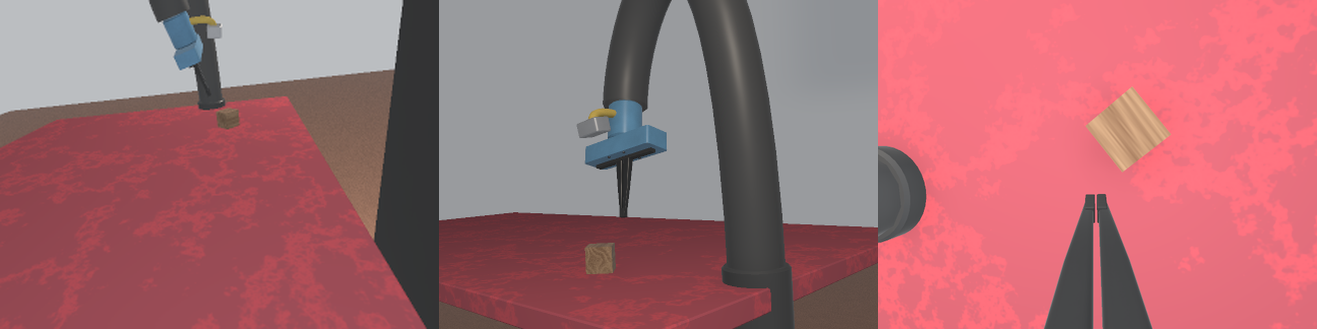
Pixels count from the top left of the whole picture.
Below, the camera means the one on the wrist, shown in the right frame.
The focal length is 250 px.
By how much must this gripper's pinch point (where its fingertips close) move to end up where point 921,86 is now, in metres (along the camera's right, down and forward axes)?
(-0.161, -0.091, 0.100)

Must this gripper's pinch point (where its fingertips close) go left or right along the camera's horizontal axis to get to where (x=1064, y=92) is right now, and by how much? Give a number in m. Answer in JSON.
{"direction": "left", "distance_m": 0.027}

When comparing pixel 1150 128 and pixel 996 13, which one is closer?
pixel 1150 128

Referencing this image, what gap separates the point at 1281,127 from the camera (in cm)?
18.6

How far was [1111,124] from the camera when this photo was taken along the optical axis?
166 mm

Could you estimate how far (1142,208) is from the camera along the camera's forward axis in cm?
20.7

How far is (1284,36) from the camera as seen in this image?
0.593ft

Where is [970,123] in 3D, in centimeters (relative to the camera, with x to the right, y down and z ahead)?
(-11.4, -3.7, 22.6)

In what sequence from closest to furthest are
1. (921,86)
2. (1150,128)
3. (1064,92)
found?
(1150,128)
(1064,92)
(921,86)

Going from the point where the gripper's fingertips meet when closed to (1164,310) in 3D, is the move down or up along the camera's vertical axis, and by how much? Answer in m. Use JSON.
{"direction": "down", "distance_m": 0.103}

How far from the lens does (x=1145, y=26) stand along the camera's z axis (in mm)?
196

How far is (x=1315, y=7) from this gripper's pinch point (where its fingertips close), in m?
0.20

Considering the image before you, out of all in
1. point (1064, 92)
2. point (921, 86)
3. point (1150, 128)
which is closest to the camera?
point (1150, 128)

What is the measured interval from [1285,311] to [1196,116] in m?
0.17

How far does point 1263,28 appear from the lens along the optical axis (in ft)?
0.60

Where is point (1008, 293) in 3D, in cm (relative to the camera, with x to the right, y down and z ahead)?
(-8.2, 11.9, 23.4)

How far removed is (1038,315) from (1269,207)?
0.707ft

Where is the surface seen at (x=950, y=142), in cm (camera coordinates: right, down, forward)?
(-13.4, -2.0, 23.1)

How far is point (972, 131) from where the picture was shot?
0.23 m

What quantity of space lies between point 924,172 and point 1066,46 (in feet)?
0.58

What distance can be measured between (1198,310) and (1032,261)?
0.15 m

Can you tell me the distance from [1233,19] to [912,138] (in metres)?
0.29

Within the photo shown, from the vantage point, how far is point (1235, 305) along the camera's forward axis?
0.20 m

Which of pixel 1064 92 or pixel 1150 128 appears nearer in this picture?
pixel 1150 128

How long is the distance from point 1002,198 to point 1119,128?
0.423 feet

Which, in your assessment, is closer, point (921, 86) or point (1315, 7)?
point (1315, 7)

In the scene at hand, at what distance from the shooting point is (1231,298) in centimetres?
20.1
